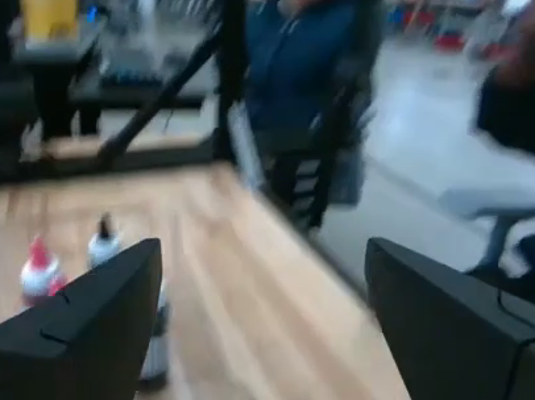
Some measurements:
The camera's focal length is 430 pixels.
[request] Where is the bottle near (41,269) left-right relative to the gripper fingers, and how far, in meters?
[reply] left by 0.156 m
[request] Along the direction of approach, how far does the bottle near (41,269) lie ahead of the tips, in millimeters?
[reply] about 189 mm
